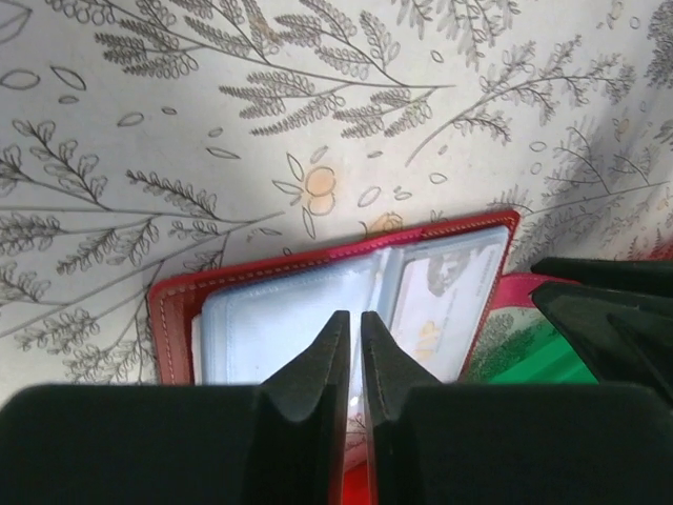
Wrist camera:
Q1. With the point at (x=158, y=28) as zero, what's the depth of the point at (x=93, y=309)?
A1. Along the optical axis, the point at (x=93, y=309) is offset behind the point at (x=158, y=28) by 2.7 cm.

Q2. With the point at (x=473, y=132) as zero, what's the depth of the point at (x=634, y=284)?
A2. Along the optical axis, the point at (x=634, y=284) is offset behind the point at (x=473, y=132) by 5.0 cm.

Q3. With the point at (x=543, y=429) as zero, what's the depth of the point at (x=72, y=52)?
A3. Along the optical axis, the point at (x=72, y=52) is offset behind the point at (x=543, y=429) by 6.7 cm.

Q4. Compute the depth of the point at (x=313, y=149) in camera coordinates.
A4. From the viewpoint of this photo, the point at (x=313, y=149) is 13.8 cm away.

Q5. How far are the point at (x=473, y=132) and the point at (x=72, y=52) from each other?
A5. Going straight from the point at (x=473, y=132) to the point at (x=72, y=52) covers 12.8 cm.

Q6. Now find how far the point at (x=158, y=28) is from the point at (x=313, y=149).
A6. The estimated distance from the point at (x=158, y=28) to the point at (x=313, y=149) is 5.2 cm.

